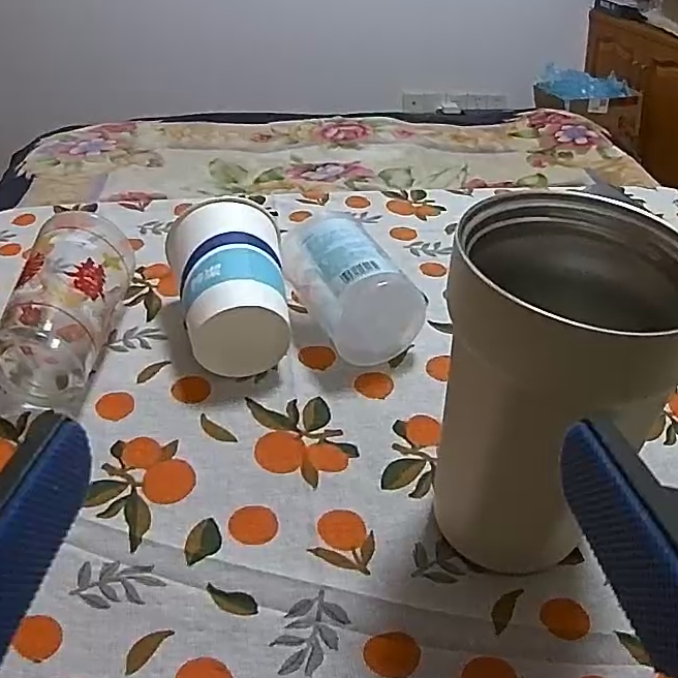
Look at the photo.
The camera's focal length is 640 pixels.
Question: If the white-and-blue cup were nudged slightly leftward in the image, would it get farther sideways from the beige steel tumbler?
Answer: Yes

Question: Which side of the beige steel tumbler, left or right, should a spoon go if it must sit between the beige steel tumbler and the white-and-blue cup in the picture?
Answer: Left

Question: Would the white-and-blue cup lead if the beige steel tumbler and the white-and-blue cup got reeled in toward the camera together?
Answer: No

